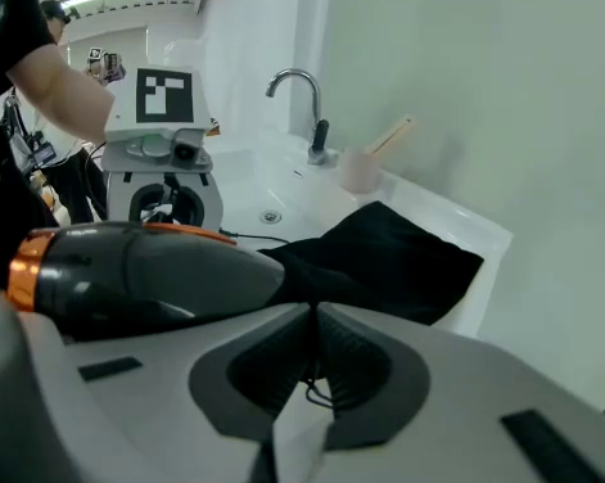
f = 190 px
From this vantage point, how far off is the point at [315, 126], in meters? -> 0.429m.
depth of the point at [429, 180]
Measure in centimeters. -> 43.5cm.
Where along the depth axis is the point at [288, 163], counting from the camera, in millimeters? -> 558mm.
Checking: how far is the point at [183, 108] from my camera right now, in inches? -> 5.1in.
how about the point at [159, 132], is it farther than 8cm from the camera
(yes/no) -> Yes.
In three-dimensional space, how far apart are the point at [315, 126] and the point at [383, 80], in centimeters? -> 25.9cm.
